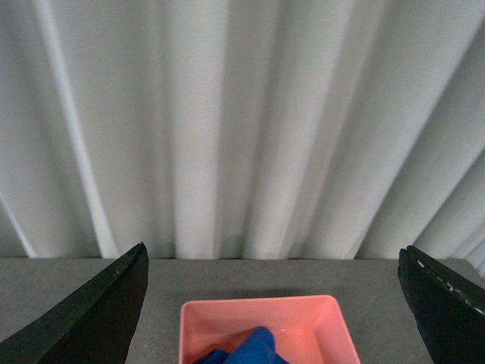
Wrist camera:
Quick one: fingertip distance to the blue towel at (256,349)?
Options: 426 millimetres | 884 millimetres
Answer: 426 millimetres
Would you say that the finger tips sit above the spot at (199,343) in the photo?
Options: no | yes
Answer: yes
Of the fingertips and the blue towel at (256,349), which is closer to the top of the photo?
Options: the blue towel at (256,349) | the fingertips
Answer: the fingertips
